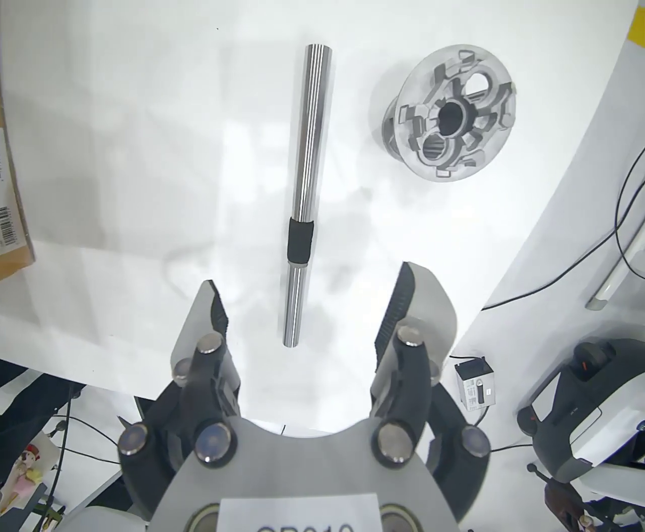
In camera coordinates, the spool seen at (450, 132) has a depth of 11.5 centimetres.
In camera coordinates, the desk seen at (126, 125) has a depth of 16.6 centimetres.
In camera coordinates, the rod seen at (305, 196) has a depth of 17.4 centimetres.
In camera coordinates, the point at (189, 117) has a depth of 16.3 centimetres.
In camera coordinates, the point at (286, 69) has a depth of 14.9 centimetres.
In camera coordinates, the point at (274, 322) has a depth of 24.0 centimetres.
